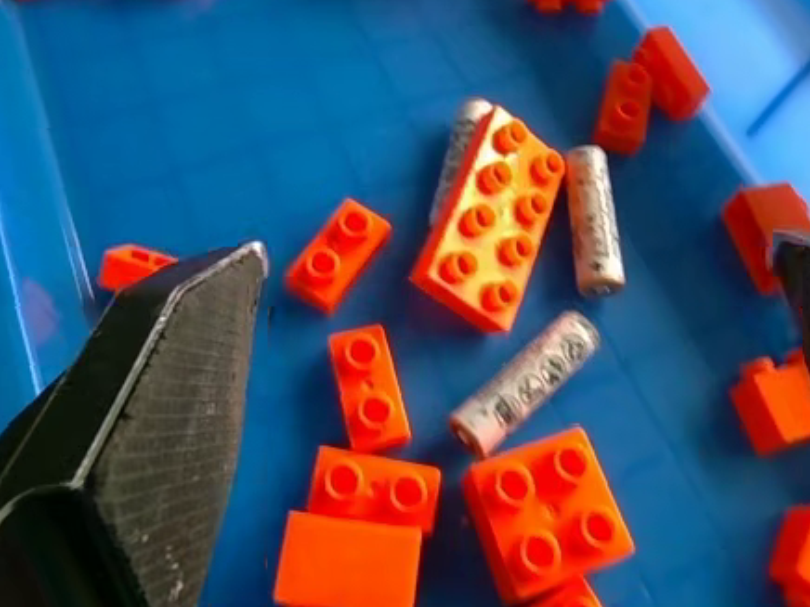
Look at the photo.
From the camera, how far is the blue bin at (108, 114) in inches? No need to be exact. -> 9
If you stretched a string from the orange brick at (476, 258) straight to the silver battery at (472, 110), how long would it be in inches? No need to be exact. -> 2
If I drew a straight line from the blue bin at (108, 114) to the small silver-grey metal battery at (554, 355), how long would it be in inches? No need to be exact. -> 6
